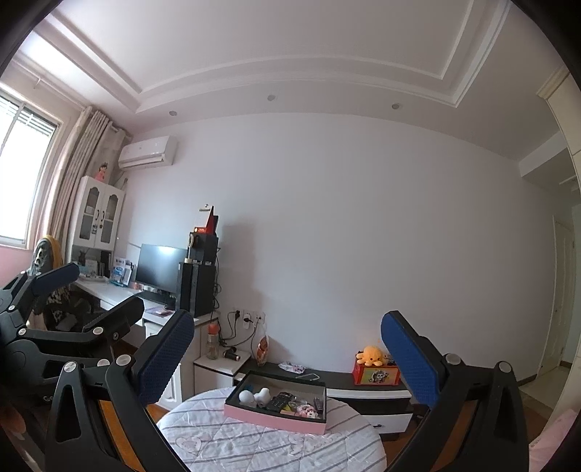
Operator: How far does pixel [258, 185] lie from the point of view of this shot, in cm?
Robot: 176.0
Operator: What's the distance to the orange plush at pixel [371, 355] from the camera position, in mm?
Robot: 1287
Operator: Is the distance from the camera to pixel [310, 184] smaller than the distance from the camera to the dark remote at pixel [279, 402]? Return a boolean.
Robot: False
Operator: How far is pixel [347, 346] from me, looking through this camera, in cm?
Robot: 148.8
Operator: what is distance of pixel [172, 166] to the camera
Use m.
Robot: 1.943
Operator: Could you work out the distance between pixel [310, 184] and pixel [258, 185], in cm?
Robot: 41.8
